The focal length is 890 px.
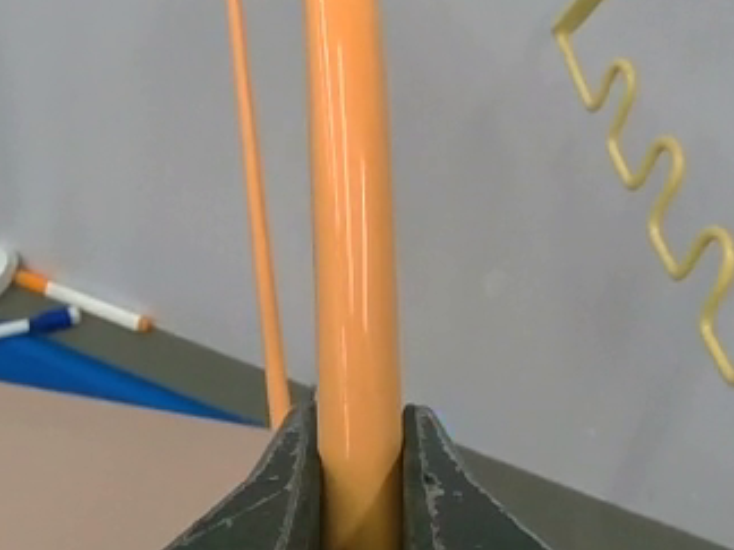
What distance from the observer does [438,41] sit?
1.648 feet

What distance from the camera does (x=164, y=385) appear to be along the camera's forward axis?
698 mm

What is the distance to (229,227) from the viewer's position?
647mm

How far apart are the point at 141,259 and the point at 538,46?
36.4cm

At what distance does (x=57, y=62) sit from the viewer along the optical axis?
23.94 inches

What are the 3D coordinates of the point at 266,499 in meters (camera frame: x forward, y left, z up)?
(0.102, 0.012, -0.026)

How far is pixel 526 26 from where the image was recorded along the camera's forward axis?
1.570 ft

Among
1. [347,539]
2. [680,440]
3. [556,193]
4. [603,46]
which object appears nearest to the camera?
[347,539]

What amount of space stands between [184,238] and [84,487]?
0.193 m

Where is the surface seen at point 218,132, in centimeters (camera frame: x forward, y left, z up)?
(59.7, 9.8, 9.4)

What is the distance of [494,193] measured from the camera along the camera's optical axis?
1.807 ft

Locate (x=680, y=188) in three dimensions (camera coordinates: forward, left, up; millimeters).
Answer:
(505, -180, 49)

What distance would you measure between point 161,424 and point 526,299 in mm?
280

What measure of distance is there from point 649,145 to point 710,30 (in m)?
0.072

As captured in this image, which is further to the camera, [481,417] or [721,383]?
[481,417]

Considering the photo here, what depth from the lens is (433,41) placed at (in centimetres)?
50.3

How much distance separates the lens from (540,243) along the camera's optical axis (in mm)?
562

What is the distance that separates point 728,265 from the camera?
20.13 inches

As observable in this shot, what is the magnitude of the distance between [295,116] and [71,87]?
167 millimetres

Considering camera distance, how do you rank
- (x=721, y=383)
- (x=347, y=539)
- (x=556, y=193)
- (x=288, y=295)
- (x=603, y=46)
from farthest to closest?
(x=288, y=295) → (x=721, y=383) → (x=556, y=193) → (x=603, y=46) → (x=347, y=539)

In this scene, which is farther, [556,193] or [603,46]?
[556,193]

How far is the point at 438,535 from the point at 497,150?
1.502ft
